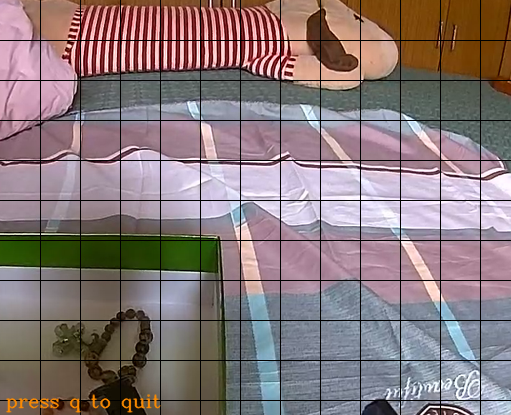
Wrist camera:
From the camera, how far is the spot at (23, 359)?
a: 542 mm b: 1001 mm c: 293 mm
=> c
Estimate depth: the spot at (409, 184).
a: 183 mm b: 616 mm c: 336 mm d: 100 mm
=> b
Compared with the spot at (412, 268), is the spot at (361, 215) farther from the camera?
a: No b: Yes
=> b
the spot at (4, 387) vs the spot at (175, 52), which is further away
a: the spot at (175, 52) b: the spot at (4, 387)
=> a
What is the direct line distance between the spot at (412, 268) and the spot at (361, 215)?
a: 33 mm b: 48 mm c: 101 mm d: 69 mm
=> c
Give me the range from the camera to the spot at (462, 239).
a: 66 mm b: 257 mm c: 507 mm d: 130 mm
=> c
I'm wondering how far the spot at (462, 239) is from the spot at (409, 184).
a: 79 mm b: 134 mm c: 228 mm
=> b
